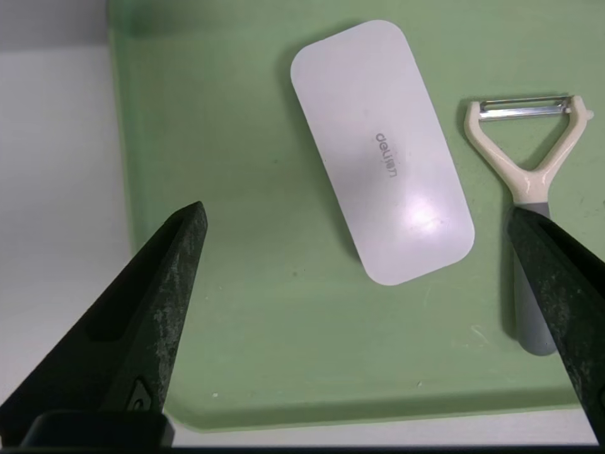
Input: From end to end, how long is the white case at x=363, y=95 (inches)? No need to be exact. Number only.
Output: 5
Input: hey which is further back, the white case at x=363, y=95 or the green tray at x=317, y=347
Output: green tray
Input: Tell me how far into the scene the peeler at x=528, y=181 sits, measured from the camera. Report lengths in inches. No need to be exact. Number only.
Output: 9
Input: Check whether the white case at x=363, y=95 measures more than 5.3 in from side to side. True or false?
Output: false
